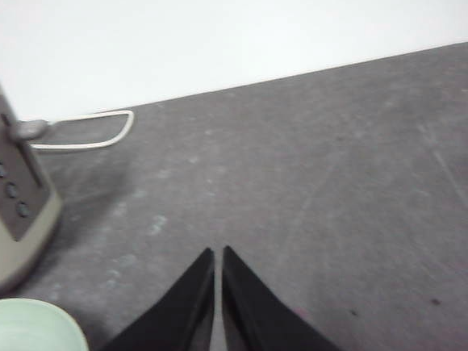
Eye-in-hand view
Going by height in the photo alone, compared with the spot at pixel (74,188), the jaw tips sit lower.
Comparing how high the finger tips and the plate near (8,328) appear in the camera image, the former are higher.
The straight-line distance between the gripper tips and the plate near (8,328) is 24.5 cm.
